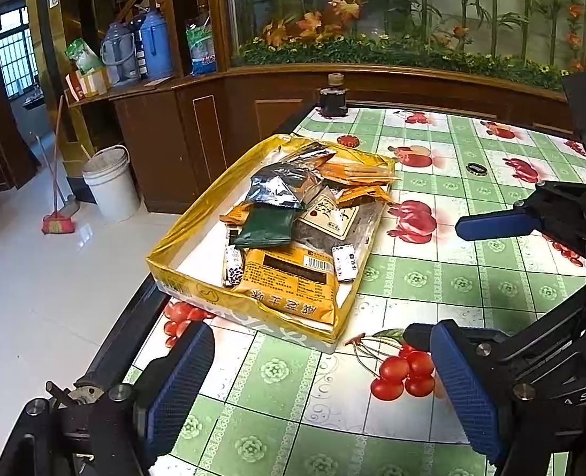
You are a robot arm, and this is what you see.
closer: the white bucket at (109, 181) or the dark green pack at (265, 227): dark green pack
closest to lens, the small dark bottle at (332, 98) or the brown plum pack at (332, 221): brown plum pack
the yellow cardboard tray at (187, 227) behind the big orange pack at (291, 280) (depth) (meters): 0.057
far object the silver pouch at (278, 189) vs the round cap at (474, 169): round cap
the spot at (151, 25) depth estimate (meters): 1.255
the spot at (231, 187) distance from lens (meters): 0.407
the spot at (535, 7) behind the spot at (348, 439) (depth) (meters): 0.657
